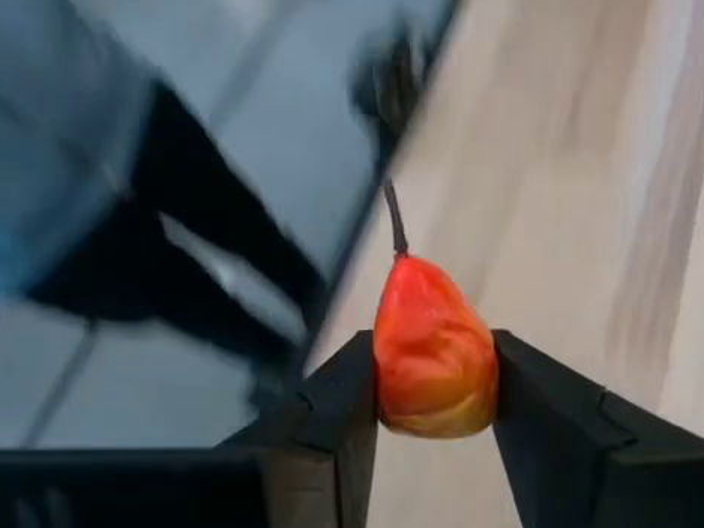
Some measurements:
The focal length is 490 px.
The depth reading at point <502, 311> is 9.8 in.
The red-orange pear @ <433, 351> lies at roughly 3.4 in from the camera.
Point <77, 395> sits 66.7 in from the camera.
